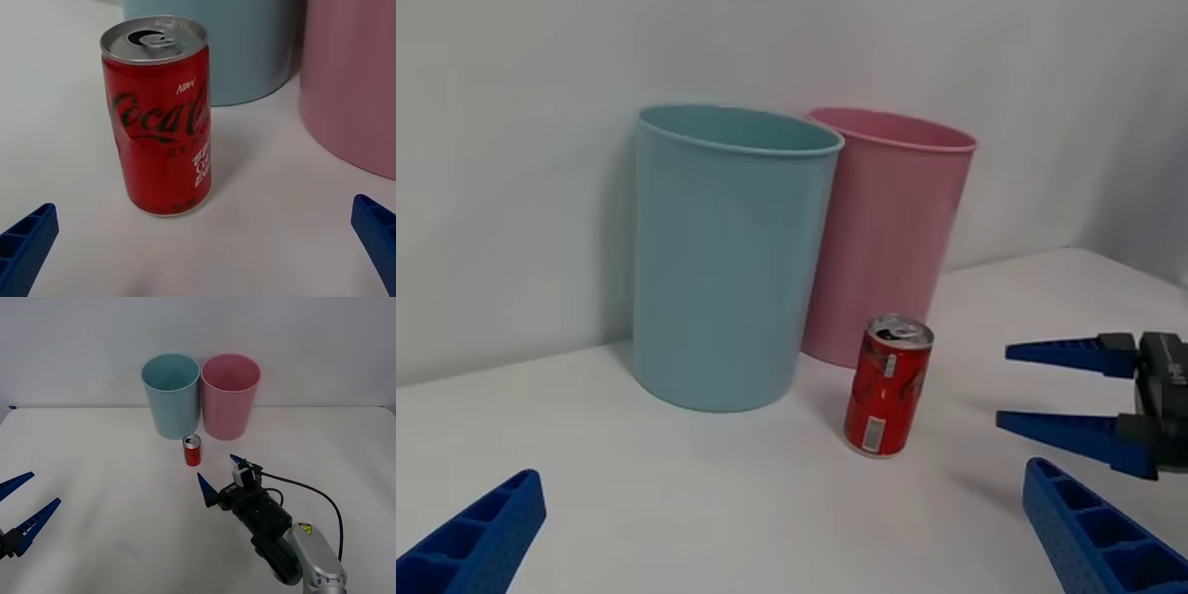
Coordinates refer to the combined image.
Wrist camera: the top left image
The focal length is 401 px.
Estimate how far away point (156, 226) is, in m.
0.23
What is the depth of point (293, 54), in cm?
38.0
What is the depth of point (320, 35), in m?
0.25
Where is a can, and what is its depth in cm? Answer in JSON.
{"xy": [161, 121], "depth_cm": 18.8}
